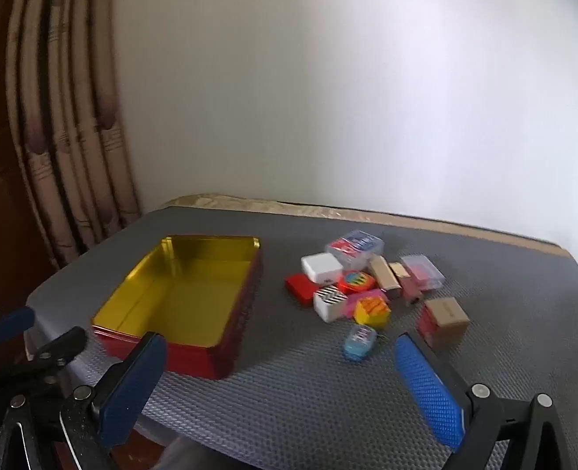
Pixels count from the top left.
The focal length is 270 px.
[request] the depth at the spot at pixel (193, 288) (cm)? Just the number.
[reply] 39.1
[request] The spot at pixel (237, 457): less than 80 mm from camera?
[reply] No.
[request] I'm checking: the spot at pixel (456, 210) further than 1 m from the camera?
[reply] No.
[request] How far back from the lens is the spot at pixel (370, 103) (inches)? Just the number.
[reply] 21.2
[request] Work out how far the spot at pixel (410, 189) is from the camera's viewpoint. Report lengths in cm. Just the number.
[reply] 60.3
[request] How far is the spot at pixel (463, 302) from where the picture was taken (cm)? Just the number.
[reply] 34.4
